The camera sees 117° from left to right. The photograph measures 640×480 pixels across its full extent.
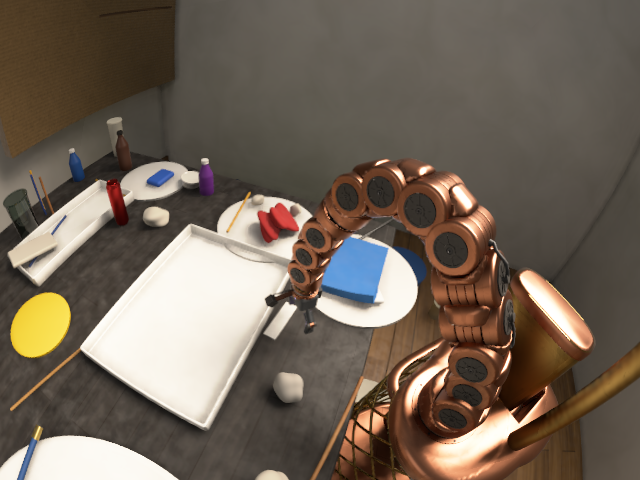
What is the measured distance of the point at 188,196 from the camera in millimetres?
1322

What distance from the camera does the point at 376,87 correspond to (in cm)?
194.7

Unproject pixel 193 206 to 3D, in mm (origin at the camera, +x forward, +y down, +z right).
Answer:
(1274, -145, -546)

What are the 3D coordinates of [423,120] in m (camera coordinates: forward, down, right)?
(1.985, -0.829, 0.718)

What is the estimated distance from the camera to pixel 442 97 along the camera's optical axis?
1.84 metres

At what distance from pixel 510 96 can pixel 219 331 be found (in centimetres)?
213.8

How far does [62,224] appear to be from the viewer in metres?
1.05

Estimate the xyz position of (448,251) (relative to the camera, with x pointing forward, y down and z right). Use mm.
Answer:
(405, 16, 176)

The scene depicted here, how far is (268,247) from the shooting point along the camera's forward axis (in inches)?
44.48

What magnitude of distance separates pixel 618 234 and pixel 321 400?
2.39 metres

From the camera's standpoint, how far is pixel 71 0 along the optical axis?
1033 mm

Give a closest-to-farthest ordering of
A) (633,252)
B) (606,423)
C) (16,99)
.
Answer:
(16,99) < (606,423) < (633,252)

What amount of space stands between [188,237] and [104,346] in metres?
0.52

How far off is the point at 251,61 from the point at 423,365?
228.4cm

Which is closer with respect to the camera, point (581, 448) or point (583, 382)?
point (581, 448)

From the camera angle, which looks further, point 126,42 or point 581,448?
point 126,42

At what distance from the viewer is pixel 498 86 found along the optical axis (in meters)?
1.66

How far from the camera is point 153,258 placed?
1.02 m

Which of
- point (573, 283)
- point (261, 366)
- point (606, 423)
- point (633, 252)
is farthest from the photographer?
point (573, 283)

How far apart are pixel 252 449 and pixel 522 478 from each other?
62.67 inches

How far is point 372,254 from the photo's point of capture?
43.36 inches

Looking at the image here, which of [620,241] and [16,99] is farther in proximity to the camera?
[620,241]

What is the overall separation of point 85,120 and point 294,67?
162.0 centimetres
